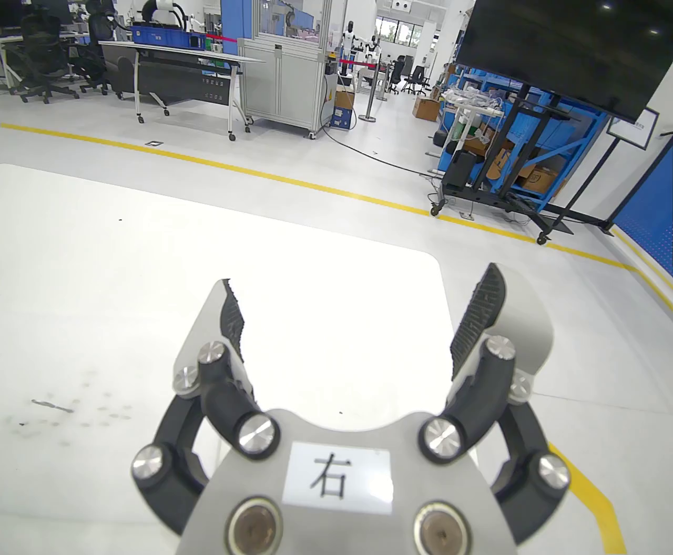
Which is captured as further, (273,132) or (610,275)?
(273,132)

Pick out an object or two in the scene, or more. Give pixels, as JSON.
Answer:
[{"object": "thin metal key", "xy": [50, 404]}]

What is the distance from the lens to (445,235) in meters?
1.860

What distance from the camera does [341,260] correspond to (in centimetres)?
44.3

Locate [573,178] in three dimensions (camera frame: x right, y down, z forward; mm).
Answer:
(2232, -812, 2270)

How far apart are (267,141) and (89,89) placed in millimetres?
3058

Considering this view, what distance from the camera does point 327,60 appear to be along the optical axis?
2.697m

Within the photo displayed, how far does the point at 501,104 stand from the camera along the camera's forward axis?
95.49 inches

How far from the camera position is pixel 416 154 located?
3.158m

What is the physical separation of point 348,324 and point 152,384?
0.239 metres

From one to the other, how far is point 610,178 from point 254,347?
328.8 cm

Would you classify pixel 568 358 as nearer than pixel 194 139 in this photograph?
Yes

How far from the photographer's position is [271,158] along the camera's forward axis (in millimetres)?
2339

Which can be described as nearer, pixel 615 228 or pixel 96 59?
pixel 615 228

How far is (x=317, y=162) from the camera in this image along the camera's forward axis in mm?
2454

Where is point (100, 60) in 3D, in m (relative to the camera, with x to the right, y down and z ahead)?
(-2.977, -2.549, 2.785)

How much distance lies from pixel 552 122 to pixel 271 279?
103.50 inches

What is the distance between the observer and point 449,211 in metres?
2.166
